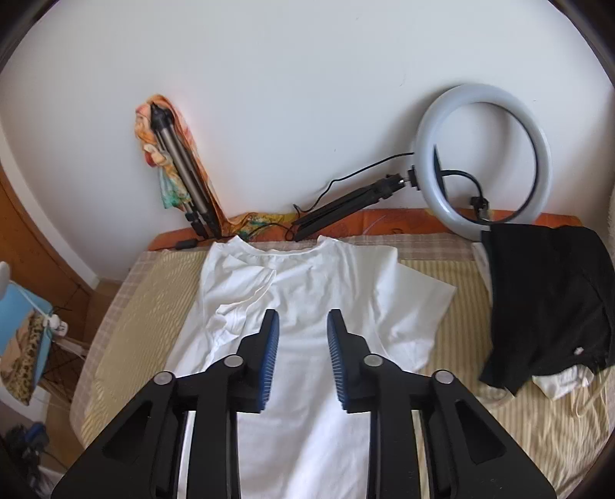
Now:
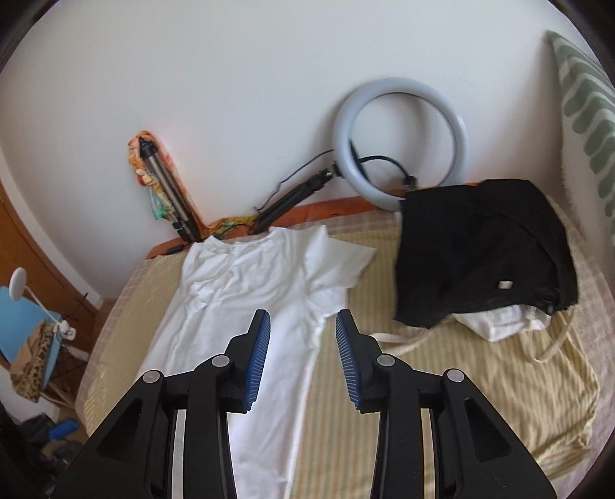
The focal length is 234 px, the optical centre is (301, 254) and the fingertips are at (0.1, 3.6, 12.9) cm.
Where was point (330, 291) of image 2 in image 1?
[413, 344]
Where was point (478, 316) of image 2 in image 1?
[550, 378]
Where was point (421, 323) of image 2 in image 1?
[506, 385]
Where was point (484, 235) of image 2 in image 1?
[569, 295]
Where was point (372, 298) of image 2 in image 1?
[454, 350]
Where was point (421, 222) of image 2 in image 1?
[512, 268]
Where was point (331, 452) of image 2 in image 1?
out of view
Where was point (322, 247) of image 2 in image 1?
[394, 277]
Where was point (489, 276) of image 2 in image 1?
[570, 343]
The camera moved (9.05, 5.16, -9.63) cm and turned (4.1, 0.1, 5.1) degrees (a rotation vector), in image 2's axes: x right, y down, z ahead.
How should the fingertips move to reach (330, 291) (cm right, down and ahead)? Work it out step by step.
Match in image 1: (413, 344)
Lens distortion: too large to triangulate
Depth by eye ≈ 32.1 cm
Right of the camera ≈ 4.0 cm
Down from the camera ≈ 5.3 cm
Offset = (right, down, depth) - fingertips = (4.0, 5.3, 32.1) - (0.1, 3.6, 12.9) = (3.9, 1.7, 19.2) cm
Between the fingers? no
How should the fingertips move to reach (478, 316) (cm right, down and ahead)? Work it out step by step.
Match in image 1: (550, 378)
Lens distortion: too large to triangulate
Depth by eye ≈ 19.6 cm
Right of the camera ≈ 19.5 cm
Down from the camera ≈ 6.9 cm
Offset = (right, down, depth) - fingertips = (19.5, 6.9, 19.6) - (0.1, 3.6, 12.9) = (19.4, 3.3, 6.7) cm
Between the fingers? no
